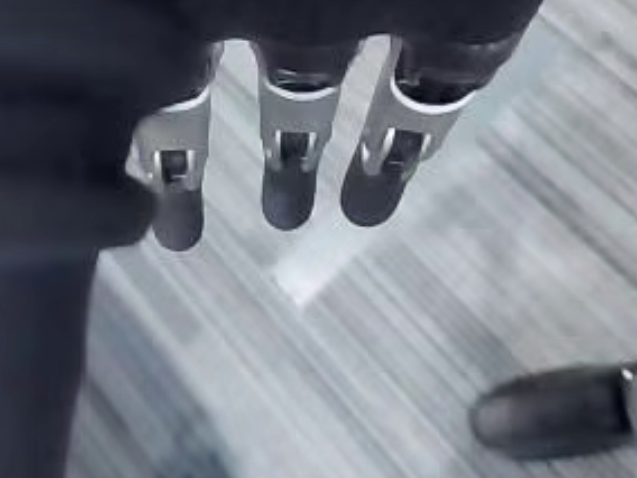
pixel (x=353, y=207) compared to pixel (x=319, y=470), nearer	pixel (x=353, y=207)
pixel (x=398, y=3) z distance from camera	9.7 cm
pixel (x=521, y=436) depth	54.2 cm
